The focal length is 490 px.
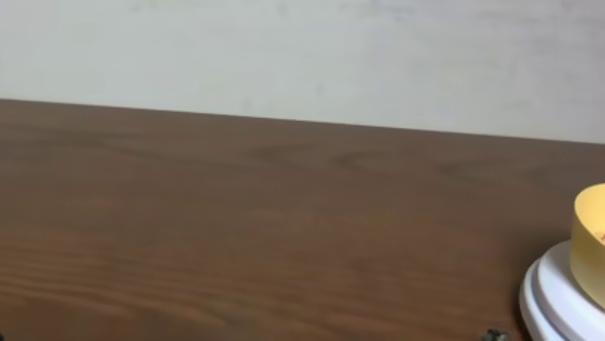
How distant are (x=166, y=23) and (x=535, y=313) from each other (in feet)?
1.54

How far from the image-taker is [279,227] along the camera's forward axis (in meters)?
0.41

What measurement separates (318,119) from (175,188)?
231 millimetres

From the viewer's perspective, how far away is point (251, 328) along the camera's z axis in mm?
309

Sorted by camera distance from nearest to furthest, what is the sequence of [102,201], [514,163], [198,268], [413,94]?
[198,268], [102,201], [514,163], [413,94]

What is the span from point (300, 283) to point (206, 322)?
3.03 inches

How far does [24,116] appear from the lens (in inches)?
21.82

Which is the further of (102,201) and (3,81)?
(3,81)

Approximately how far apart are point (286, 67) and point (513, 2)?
0.835 feet

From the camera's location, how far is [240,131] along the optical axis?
0.57 metres

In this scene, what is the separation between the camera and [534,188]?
514 millimetres

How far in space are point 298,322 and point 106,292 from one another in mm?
134

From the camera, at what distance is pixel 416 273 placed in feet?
1.24

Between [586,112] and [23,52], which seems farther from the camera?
[586,112]

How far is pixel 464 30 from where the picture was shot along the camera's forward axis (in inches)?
22.35

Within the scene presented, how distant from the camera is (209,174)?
0.47 metres

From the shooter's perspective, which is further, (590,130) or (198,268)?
(590,130)

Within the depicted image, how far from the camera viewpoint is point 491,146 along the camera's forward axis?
595 mm

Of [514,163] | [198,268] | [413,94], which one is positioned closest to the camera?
[198,268]

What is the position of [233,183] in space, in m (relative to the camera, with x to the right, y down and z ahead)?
(-0.068, 0.013, 0.464)

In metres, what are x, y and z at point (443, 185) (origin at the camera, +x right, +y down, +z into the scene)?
(0.139, 0.016, 0.500)

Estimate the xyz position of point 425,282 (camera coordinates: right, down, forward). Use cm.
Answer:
(9.0, 8.4, 36.8)
